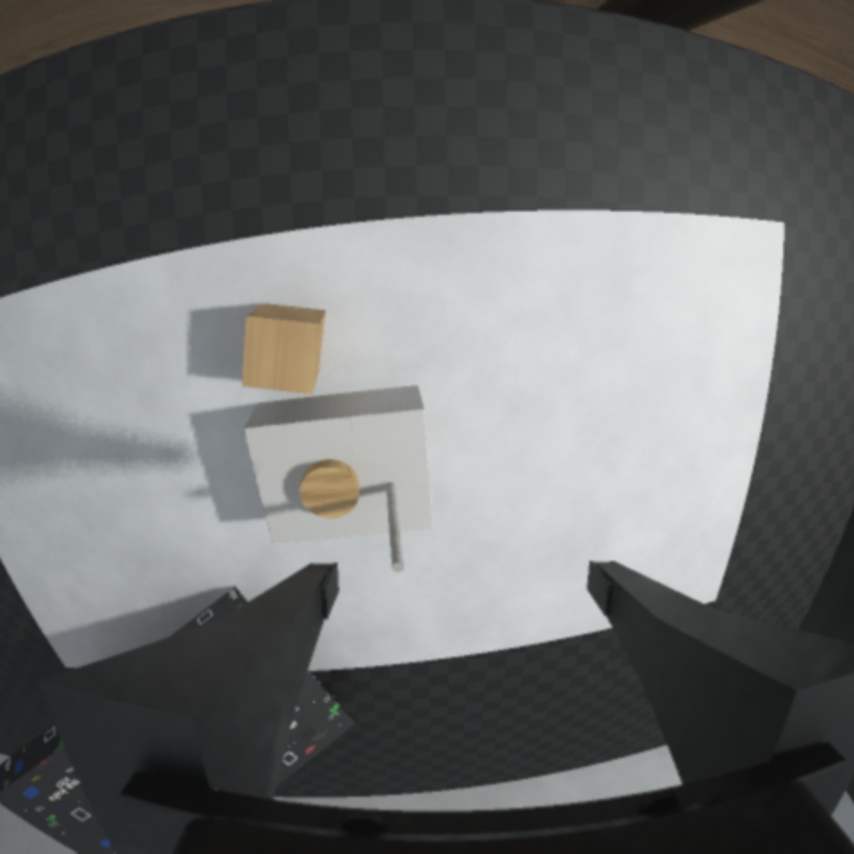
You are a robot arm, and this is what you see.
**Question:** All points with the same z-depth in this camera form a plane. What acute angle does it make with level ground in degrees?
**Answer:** 25

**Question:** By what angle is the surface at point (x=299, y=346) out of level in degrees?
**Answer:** 0

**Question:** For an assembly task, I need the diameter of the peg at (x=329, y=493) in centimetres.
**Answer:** 2.8

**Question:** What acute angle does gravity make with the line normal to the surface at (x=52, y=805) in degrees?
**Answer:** 32

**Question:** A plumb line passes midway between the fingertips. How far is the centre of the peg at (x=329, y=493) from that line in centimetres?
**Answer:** 5.3

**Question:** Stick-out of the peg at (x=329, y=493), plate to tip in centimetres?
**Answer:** 0.8

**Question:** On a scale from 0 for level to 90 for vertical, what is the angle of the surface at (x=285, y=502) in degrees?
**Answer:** 0

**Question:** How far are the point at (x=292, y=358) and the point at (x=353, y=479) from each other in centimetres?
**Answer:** 6.1

